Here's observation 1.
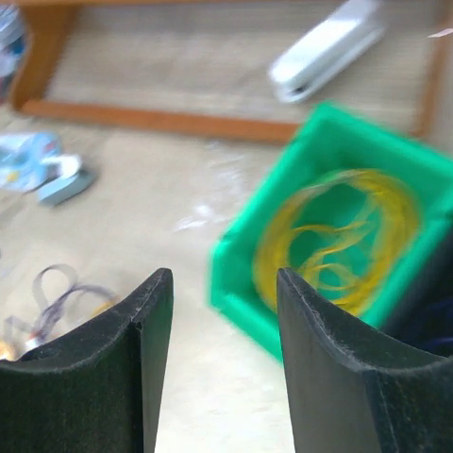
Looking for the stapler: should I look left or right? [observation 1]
right
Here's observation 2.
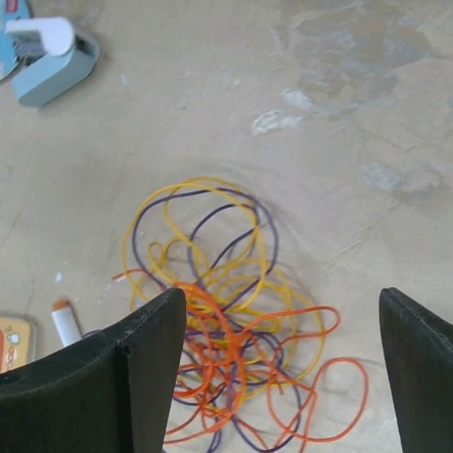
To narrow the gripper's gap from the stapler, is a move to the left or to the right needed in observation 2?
left
